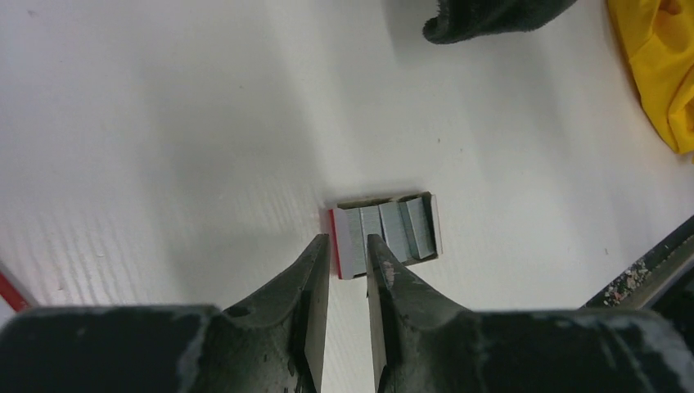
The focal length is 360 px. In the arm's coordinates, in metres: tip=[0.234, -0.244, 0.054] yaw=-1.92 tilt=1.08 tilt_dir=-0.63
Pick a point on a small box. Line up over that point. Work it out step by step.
Small box: pixel (401, 217)
Where the gripper would land: (309, 242)
Offset right in the image: about 0.056 m
Offset up in the image: about 0.014 m
Image right, in the arm's axes = (cos(yaw), sin(yaw)) = (cos(-1.92), sin(-1.92)) = (-0.342, -0.940)
Image up, in the arm's axes = (-sin(yaw), cos(yaw)) = (0.940, -0.342)
Move = offset right * image right + offset up * image up = 0.056 * (-0.342, -0.940) + 0.014 * (0.940, -0.342) = (-0.006, -0.057) m
New position = tip + move = (0.234, -0.244) + (-0.006, -0.057) = (0.228, -0.301) m
Length of the move = sqrt((-0.006)^2 + (-0.057)^2) = 0.057 m
Lined up before moving (within 0.02 m)? 0.057 >= 0.02, so no
